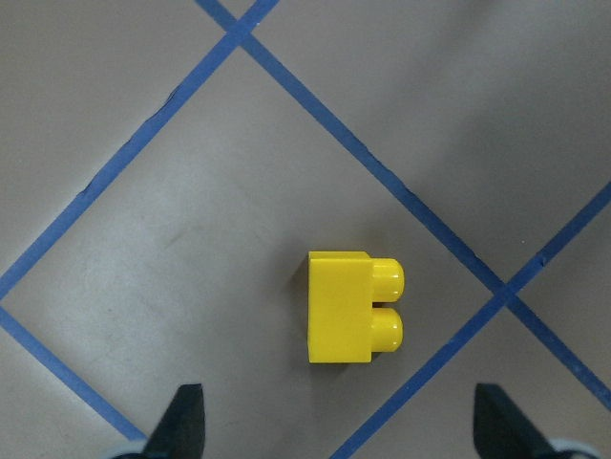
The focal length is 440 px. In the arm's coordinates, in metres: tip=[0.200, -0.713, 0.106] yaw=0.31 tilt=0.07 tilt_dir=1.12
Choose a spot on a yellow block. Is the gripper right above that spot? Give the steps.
Yellow block: at (348, 329)
Spot straight below the gripper: (322, 318)
Error right in the picture ≈ 0.016 m
Error up in the picture ≈ -0.007 m
Picture right, in the arm's axes = (cos(yaw), sin(yaw)) = (cos(0.31), sin(0.31)) = (0.952, 0.305)
Picture up, in the arm's axes = (-sin(yaw), cos(yaw)) = (-0.305, 0.952)
Move = error right * picture right + error up * picture up = 0.016 * (0.952, 0.305) + (-0.007) * (-0.305, 0.952) = (0.017, -0.002) m
New position = tip + move = (0.200, -0.713) + (0.017, -0.002) = (0.217, -0.715) m
Length of the move = sqrt(0.017^2 + (-0.002)^2) = 0.017 m
Lined up (within 0.02 m)? 0.017 < 0.02, so yes
